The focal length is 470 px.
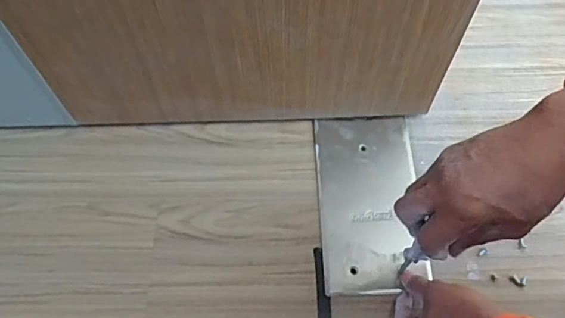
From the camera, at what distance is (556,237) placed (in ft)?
1.942

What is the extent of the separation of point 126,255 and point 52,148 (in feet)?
0.647

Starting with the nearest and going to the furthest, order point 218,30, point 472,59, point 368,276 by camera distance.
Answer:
point 218,30 < point 368,276 < point 472,59

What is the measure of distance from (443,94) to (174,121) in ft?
1.239

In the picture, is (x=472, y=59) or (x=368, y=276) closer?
(x=368, y=276)

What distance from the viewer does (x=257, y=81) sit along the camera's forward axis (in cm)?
57.9

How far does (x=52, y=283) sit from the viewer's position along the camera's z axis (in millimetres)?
567

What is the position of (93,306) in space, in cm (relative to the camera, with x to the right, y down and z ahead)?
(-22.2, 17.4, 55.5)

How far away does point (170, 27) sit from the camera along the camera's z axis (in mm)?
495

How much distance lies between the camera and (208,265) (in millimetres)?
575

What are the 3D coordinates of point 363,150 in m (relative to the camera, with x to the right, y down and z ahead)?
(0.110, -0.011, 0.641)

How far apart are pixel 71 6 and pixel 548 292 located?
61.2 cm

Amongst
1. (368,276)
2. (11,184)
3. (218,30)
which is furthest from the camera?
(11,184)

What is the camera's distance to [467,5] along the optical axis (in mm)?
484

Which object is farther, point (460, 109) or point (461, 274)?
point (460, 109)

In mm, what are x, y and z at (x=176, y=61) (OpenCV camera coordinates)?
(-121, -112, 541)

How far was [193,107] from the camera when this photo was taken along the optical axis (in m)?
0.626

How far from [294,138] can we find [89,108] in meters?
0.274

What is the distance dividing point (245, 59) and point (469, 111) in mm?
330

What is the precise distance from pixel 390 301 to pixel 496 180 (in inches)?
10.01

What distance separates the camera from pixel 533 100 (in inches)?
26.34

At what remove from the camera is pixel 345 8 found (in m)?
0.479
